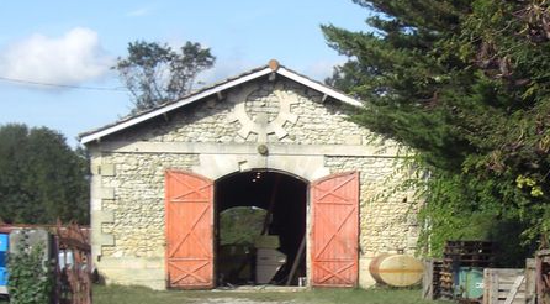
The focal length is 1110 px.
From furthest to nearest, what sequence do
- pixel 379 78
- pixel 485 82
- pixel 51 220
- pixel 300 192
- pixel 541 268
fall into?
pixel 51 220
pixel 300 192
pixel 379 78
pixel 485 82
pixel 541 268

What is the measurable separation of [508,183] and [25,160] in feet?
120

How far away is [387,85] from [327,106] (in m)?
6.17

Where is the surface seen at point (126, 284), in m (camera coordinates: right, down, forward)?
(-3.31, 2.98, 25.71)

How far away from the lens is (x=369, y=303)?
72.0ft

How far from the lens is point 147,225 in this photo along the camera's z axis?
84.6 ft

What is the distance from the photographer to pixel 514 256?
68.9 feet

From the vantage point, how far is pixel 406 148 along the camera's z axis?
83.8 feet

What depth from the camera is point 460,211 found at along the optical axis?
906 inches

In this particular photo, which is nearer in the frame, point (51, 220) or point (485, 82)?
point (485, 82)

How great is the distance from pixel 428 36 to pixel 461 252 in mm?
4525

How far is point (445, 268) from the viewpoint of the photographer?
2203cm

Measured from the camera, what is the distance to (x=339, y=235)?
25919 mm

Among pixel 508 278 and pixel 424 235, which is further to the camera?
pixel 424 235

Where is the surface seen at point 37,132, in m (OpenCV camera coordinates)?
(-10.94, -0.91, 53.50)

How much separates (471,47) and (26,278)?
666 cm

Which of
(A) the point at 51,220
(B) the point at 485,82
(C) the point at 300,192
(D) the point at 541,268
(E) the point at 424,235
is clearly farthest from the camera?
(A) the point at 51,220

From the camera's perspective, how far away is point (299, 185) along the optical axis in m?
33.9

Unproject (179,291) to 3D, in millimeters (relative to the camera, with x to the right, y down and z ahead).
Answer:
(-2134, 3136, 25729)

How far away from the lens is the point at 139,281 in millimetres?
25720

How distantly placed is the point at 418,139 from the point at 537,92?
14.1ft

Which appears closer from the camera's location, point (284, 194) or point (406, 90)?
point (406, 90)

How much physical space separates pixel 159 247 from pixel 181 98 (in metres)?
3.43
